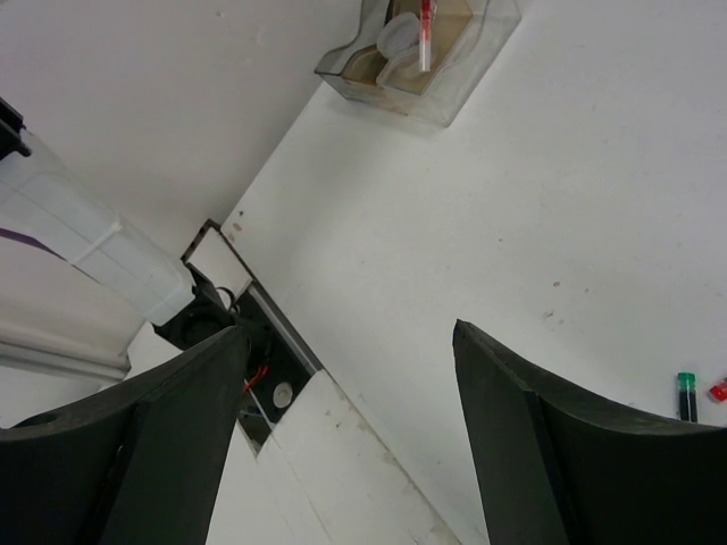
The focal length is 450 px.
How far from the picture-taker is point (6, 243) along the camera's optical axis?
2.097 feet

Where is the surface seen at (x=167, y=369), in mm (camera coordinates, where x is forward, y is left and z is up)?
(102, 45, -21)

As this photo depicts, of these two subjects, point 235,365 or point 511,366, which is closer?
point 511,366

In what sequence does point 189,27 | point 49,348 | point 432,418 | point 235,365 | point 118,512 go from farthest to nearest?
point 49,348
point 189,27
point 432,418
point 235,365
point 118,512

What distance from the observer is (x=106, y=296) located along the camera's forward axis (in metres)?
0.754

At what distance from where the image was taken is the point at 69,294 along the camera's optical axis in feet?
2.365

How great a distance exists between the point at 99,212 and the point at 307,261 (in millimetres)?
257

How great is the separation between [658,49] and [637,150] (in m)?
0.103

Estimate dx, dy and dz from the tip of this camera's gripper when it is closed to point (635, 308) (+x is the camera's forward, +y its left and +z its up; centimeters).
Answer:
(17.8, -20.4, -0.5)

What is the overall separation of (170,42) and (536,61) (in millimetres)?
493

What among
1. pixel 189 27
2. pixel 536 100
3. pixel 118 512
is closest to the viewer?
pixel 118 512

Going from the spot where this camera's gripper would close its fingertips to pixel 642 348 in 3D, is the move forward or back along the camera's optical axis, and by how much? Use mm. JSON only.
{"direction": "forward", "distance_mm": 166}

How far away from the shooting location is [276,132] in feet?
2.529

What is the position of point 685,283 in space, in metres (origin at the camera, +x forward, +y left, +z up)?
(0.313, -0.226, -0.005)

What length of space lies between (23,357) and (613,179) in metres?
0.813

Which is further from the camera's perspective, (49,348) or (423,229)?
(49,348)

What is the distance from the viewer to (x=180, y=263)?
46.2 cm

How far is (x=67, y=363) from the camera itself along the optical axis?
2.349ft

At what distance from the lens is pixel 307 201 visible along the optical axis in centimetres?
63.3

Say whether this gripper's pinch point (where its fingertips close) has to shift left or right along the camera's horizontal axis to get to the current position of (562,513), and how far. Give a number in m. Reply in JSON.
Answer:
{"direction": "right", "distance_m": 0.035}

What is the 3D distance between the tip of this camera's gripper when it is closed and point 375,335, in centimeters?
32.2

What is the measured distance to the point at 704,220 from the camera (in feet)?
1.049

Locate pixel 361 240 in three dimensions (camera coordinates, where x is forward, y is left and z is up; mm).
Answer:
(533, 4, 42)

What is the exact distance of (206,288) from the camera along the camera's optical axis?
0.480 metres

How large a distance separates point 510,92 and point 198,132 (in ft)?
1.570

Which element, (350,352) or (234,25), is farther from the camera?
(234,25)

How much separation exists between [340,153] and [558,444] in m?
0.594
